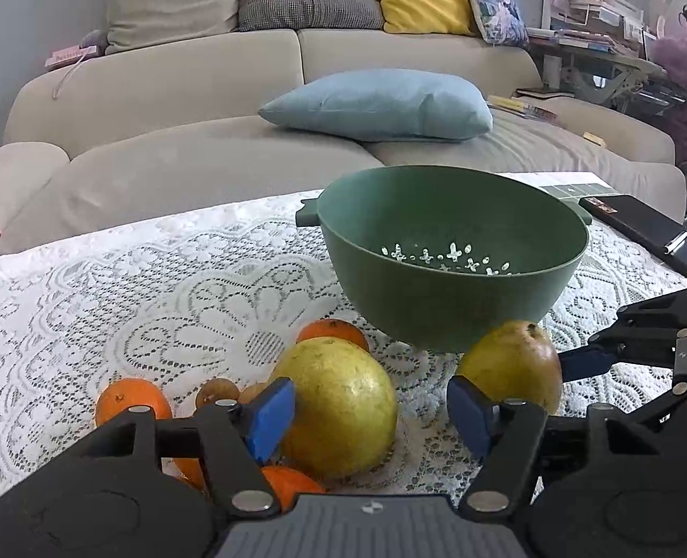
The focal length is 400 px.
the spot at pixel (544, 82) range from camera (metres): 1.406
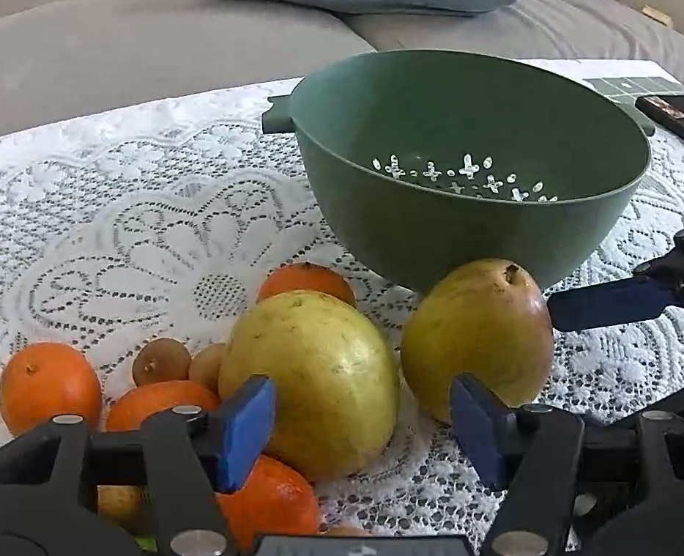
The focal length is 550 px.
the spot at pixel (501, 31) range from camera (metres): 0.684
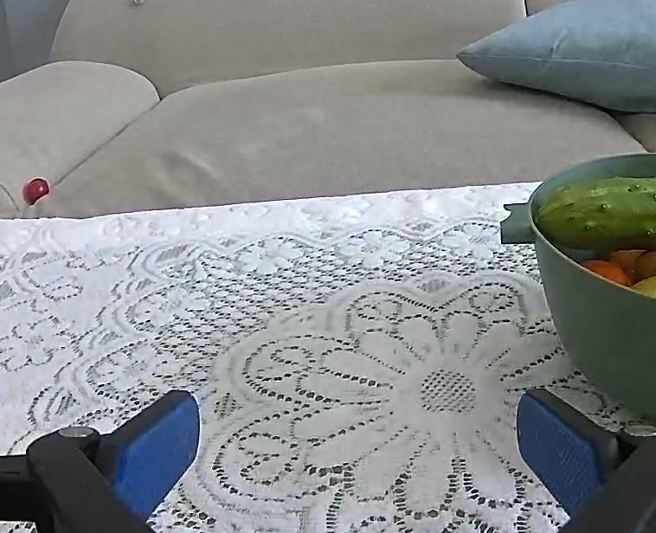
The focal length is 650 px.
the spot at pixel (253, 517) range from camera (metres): 0.253
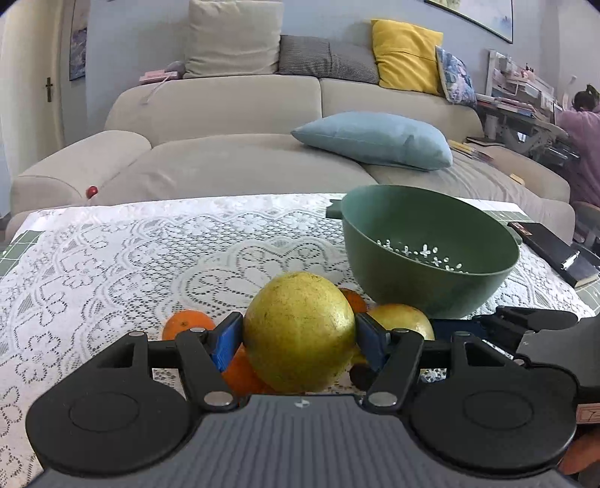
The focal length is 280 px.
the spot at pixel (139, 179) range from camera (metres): 0.572
